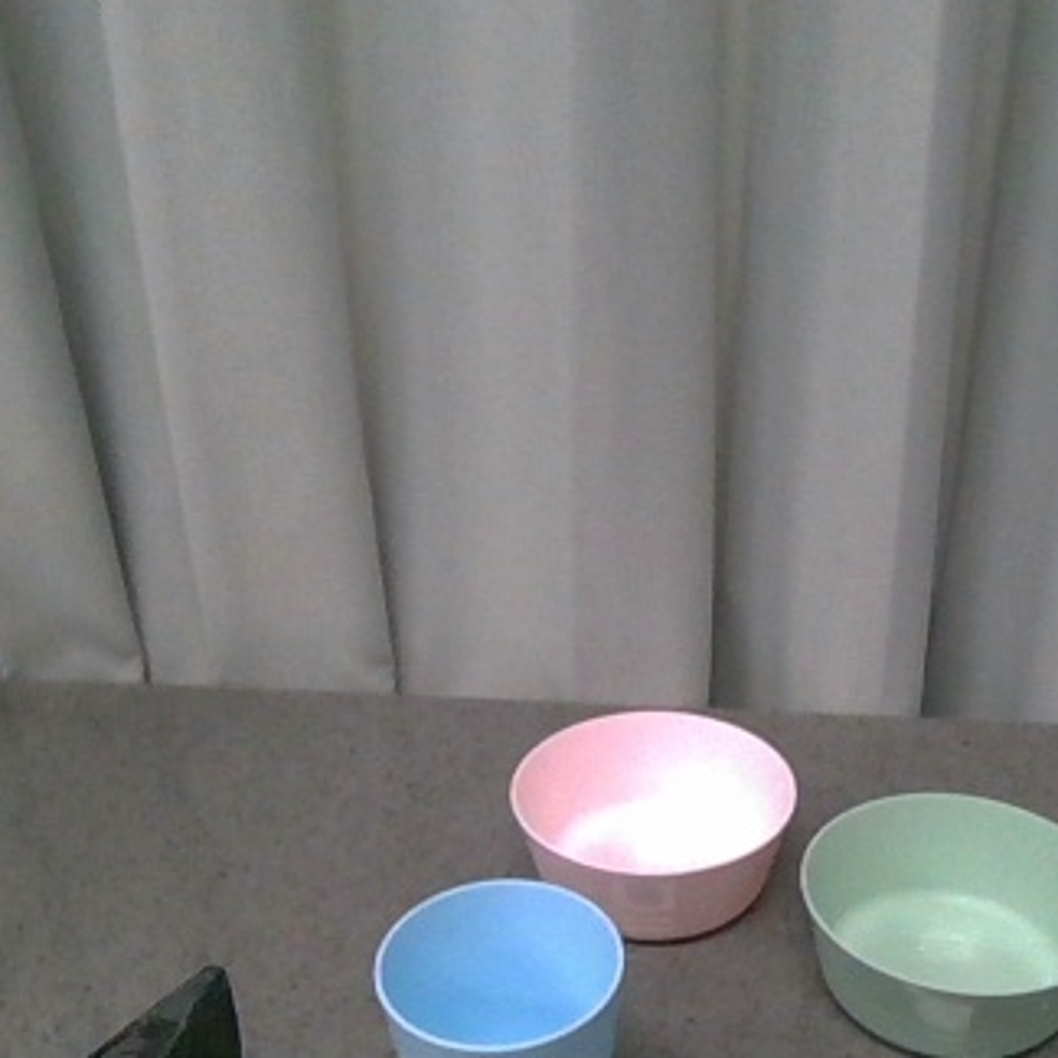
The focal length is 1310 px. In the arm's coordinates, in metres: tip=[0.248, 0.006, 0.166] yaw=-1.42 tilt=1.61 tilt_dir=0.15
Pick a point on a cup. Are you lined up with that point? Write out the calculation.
Cup: at (501, 971)
Spot straight below the gripper: below the picture
Error right in the picture ≈ -0.064 m
Error up in the picture ≈ 0.278 m
Picture right, in the arm's axes = (cos(yaw), sin(yaw)) = (cos(-1.42), sin(-1.42)) = (0.150, -0.989)
Picture up, in the arm's axes = (-sin(yaw), cos(yaw)) = (0.989, 0.150)
Move = error right × picture right + error up × picture up = -0.064 × (0.150, -0.989) + 0.278 × (0.989, 0.150) = (0.265, 0.105) m
Target = tip + move = (0.248, 0.006) + (0.265, 0.105) = (0.513, 0.111) m
Length of the move = √(0.265² + 0.105²) = 0.285 m
Lined up (within 0.02 m)? 0.285 ≥ 0.02, so no
